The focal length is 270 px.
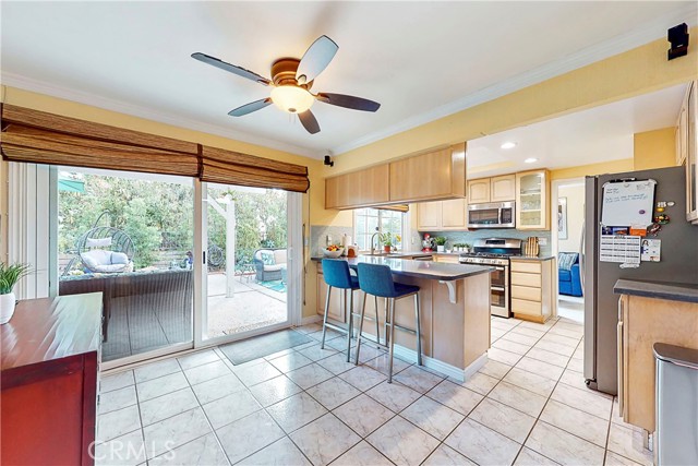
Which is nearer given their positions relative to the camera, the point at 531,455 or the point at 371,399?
the point at 531,455

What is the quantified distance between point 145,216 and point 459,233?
16.3ft

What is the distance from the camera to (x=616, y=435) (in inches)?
66.1

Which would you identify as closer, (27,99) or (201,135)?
(27,99)

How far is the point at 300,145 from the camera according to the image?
3580 millimetres

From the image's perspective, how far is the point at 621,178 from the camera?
202cm

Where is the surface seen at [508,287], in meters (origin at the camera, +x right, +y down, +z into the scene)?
(2.39, 0.81, 4.07)

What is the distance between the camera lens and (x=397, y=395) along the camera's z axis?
82.3 inches

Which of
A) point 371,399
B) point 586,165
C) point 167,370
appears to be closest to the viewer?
point 371,399

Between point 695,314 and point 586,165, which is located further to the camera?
point 586,165

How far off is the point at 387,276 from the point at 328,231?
1.92 meters

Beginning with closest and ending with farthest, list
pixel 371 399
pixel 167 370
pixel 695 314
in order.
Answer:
pixel 695 314 → pixel 371 399 → pixel 167 370

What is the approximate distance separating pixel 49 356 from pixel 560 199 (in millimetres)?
7922

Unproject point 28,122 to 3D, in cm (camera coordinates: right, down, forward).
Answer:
(-235, -81, 200)

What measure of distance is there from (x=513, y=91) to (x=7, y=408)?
2.98 m

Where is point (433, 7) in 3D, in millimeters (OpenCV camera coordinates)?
(428, -1143, 1379)

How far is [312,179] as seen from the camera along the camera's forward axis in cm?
381

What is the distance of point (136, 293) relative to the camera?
2.63m

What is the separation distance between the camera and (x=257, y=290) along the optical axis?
3.84 metres

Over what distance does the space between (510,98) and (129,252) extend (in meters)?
3.57

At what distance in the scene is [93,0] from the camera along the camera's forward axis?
4.41 feet

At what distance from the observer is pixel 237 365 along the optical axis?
8.41ft

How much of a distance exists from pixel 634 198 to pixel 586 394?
1520 mm
